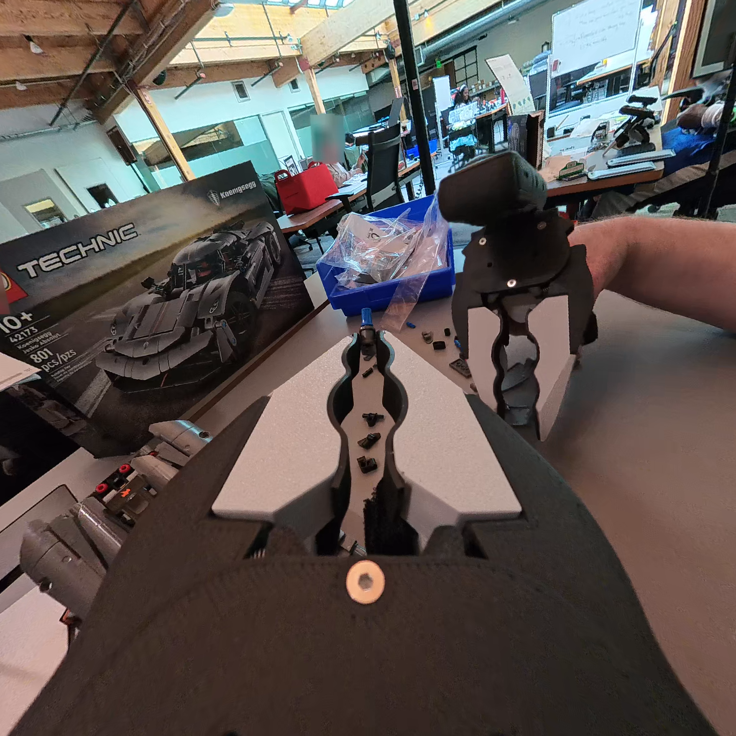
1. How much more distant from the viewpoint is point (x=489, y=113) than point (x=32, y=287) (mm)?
It's 4548mm deeper.
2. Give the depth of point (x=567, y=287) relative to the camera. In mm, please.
Close to 208mm.
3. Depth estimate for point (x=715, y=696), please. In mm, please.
Estimated at 137mm.
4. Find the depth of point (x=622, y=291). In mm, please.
Somewhere near 286mm.
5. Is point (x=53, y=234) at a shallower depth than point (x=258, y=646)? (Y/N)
N.
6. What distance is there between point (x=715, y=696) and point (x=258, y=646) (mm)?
Estimated: 221mm.
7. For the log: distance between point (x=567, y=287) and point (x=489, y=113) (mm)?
I get 6371mm.
